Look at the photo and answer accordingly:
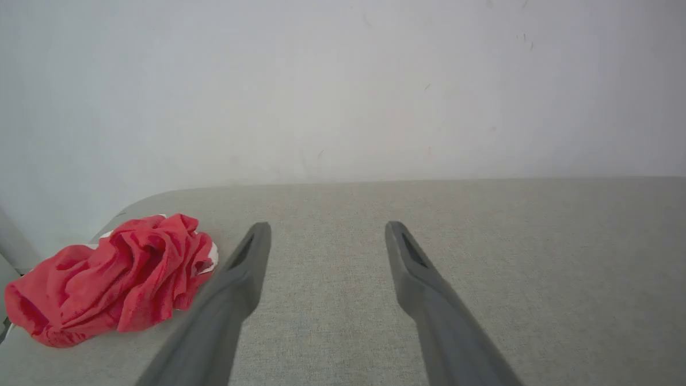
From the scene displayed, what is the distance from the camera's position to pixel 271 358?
21.7 cm

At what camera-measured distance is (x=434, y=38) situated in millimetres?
474

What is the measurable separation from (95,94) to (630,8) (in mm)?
959

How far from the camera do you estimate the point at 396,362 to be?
211 millimetres

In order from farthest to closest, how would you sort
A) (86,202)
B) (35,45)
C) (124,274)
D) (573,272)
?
(86,202)
(35,45)
(573,272)
(124,274)

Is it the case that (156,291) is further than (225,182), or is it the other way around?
(225,182)

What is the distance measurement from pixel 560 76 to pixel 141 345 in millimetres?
734

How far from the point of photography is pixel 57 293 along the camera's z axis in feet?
0.71

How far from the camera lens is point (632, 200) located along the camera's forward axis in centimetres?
39.4

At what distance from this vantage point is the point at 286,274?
11.19 inches

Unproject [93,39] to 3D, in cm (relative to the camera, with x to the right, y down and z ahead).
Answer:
(-41.7, -25.6, 44.5)

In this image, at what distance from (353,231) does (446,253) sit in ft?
0.34

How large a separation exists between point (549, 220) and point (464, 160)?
0.925 feet

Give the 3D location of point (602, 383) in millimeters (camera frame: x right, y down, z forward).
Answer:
(186, 137, 195)

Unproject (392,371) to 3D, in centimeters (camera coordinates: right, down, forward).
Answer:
(3.6, 12.9, 20.6)

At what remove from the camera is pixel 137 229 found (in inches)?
8.62

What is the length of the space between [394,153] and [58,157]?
698 mm

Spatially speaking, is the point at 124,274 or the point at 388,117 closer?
the point at 124,274

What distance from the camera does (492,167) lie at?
0.63 m

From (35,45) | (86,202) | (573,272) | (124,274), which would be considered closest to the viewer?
(124,274)

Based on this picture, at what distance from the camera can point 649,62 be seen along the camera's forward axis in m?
0.51
